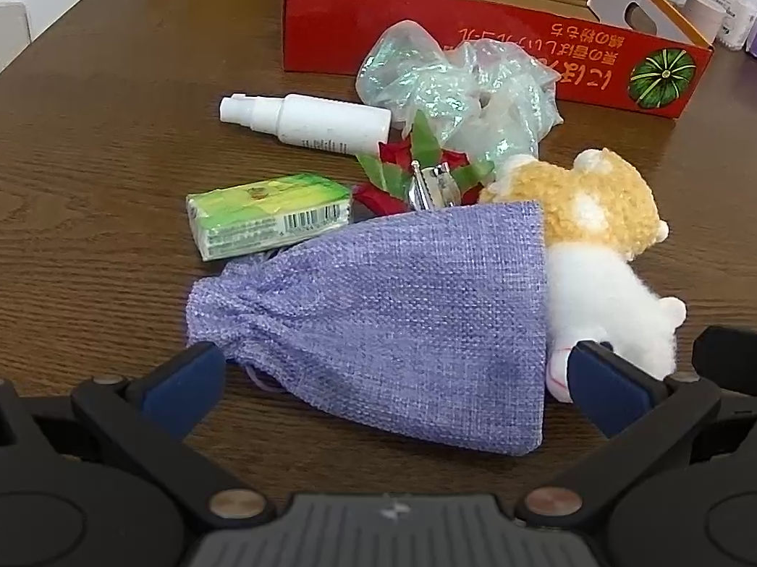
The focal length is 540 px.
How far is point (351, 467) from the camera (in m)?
0.18
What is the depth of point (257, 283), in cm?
20.2
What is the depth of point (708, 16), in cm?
57.3
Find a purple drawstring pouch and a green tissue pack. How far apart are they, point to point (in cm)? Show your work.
Purple drawstring pouch: at (407, 322), depth ≈ 20.4 cm
Green tissue pack: at (278, 212), depth ≈ 21.7 cm
Gap in the image plane ≈ 6.7 cm
Depth gap = 21.7 - 20.4 = 1.3 cm
Total distance = √(gap in the image plane² + depth gap²) = √(6.7² + 1.3²) = 6.8 cm
